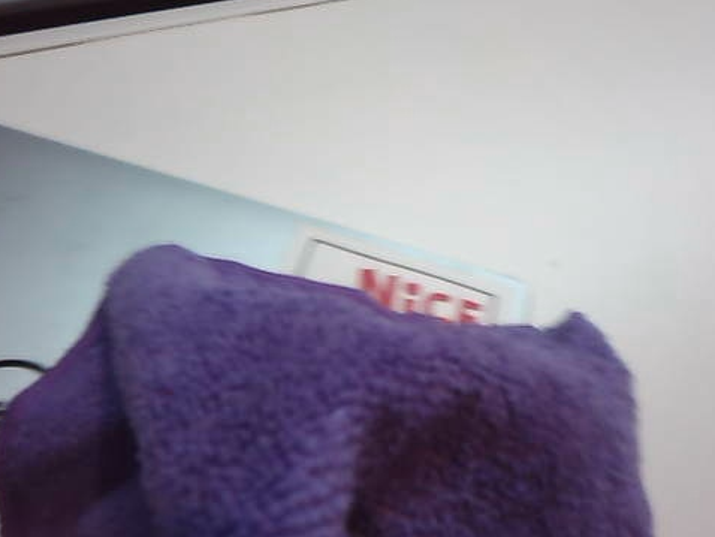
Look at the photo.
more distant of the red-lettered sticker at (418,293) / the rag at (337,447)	red-lettered sticker
